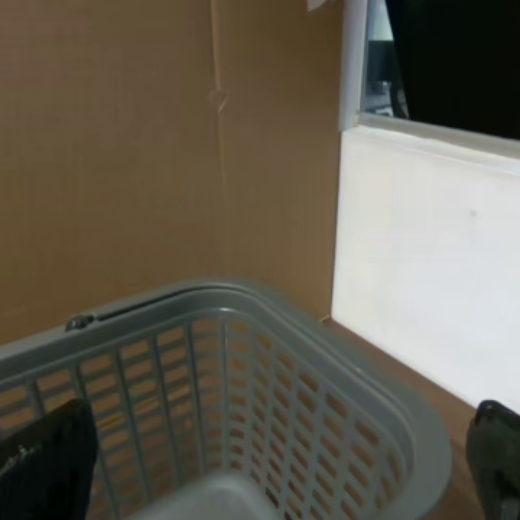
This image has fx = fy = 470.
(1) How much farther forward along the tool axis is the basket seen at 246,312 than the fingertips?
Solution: 0.314 metres
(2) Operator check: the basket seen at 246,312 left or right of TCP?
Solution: left
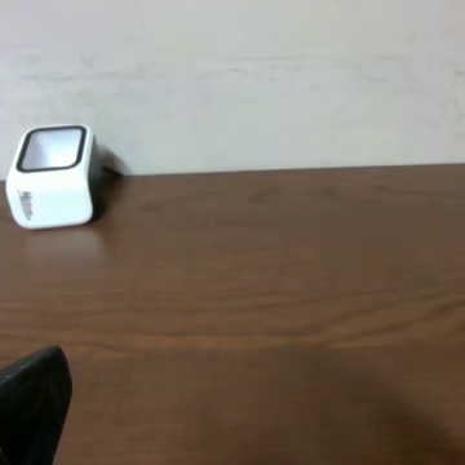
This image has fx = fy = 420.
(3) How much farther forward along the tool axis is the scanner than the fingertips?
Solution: 0.365 metres
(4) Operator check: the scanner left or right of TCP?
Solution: left
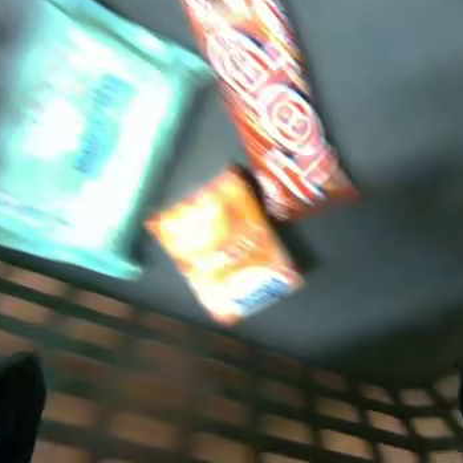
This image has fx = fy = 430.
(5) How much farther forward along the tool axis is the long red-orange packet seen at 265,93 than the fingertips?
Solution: 0.151 metres
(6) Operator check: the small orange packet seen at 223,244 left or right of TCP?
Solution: left
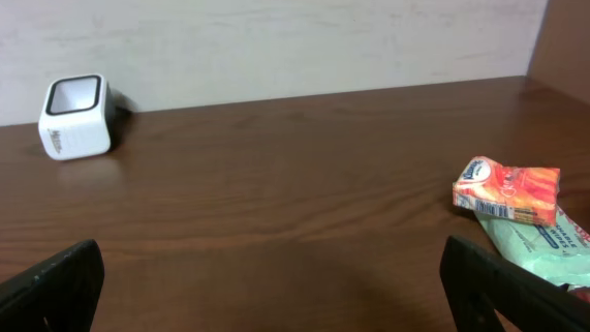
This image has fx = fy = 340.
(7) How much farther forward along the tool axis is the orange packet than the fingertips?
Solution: 0.170 metres
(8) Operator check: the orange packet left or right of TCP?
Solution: right
